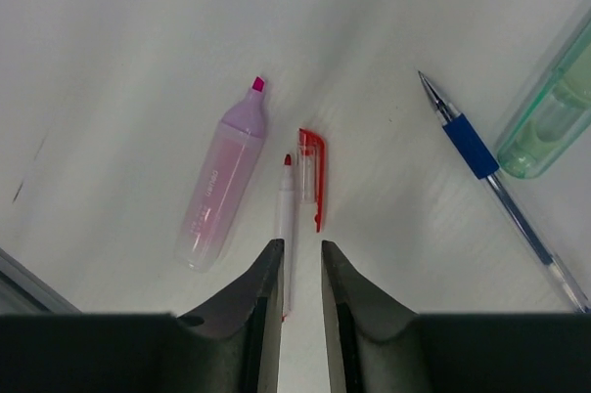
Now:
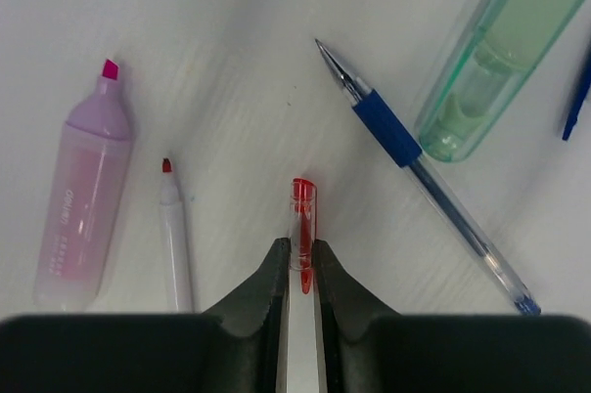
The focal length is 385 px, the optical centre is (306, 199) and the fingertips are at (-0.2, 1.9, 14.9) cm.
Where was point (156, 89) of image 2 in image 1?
[287, 101]
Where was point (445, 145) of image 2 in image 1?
[520, 163]
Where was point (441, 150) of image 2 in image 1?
[516, 167]
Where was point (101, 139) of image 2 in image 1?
[244, 134]
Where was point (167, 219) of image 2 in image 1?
[282, 202]
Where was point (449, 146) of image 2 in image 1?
[524, 164]
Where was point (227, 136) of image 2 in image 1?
[337, 141]
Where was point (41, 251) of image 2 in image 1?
[185, 216]
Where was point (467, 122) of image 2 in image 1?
[542, 146]
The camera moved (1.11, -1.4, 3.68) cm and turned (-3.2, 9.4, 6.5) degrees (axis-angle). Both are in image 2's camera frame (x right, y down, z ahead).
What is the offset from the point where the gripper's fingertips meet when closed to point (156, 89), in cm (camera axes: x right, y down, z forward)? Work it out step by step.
Match in image 1: (287, 101)
Lens distortion: small
Without the rotation = (287, 101) rotated by (3.2, -9.4, -6.5) degrees = (209, 82)
Parallax in x = 209 - 156 = 53 px
Pixels from centre = 209 - 306 = -97 px
Depth = (focal length × move right - pixels from centre × move ahead) / parallax = (385 × 1.11 - (-97) × 3.68) / 53 = (427.35 - (-356.96)) / 53 = 784.31 / 53 = 14.8 cm
Right of the camera = (x - centre x) × depth / focal length = (156 - 306) × 14.8 / 385 = -5.8 cm
Down from the camera = (y - centre y) × depth / focal length = (89 - 199) × 14.8 / 385 = -4.2 cm
Offset = (right, down, depth) - fingertips = (-5.8, -4.2, 14.8) - (-0.2, 1.9, 14.9) = (-5.6, -6.1, -0.1) cm
Would closing now pinch that exact spot? no
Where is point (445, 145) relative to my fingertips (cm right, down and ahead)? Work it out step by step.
Match in image 1: (520, 163)
Lens distortion: small
Without the rotation = (520, 163) rotated by (3.2, -9.4, -6.5) degrees = (439, 125)
Parallax in y = 125 - 145 = -20 px
Pixels from centre = 125 - 199 = -74 px
Depth = (focal length × move down - pixels from centre × move ahead) / parallax = (385 × (-1.4) - (-74) × 3.68) / (-20) = (-539 - (-272.32)) / (-20) = -266.68 / (-20) = 13.3 cm
Right of the camera = (x - centre x) × depth / focal length = (445 - 306) × 13.3 / 385 = 4.8 cm
Down from the camera = (y - centre y) × depth / focal length = (145 - 199) × 13.3 / 385 = -1.9 cm
Offset = (right, down, depth) - fingertips = (4.8, -1.9, 13.3) - (-0.2, 1.9, 14.9) = (5.0, -3.8, -1.6) cm
Would closing now pinch that exact spot? no
